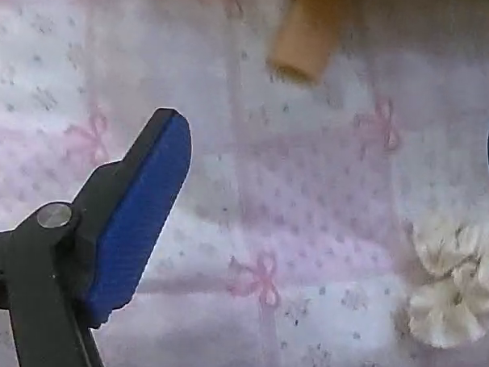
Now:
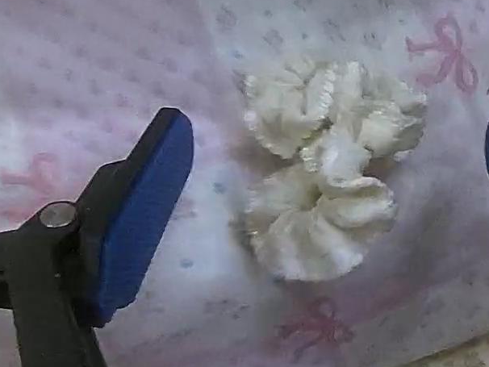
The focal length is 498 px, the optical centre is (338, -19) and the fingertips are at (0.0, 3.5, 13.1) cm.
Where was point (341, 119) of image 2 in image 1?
[481, 254]
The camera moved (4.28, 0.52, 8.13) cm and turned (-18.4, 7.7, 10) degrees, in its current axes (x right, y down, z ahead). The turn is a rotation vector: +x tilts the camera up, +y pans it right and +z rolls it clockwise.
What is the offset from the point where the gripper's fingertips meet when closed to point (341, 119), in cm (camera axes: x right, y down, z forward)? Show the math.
In image 1: (481, 254)
Lens distortion: too large to triangulate
Depth ≈ 11.7 cm
Right of the camera = (x − centre x) × depth / focal length = (341 − 338) × 11.7 / 498 = 0.1 cm
Down from the camera = (y − centre y) × depth / focal length = (119 − (-19)) × 11.7 / 498 = 3.2 cm
From the fingertips = (right, down, depth) − fingertips = (0.1, 3.2, 11.7) − (0.0, 3.5, 13.1) = (0.1, -0.3, -1.4) cm
Is that point where the fingertips would close? yes
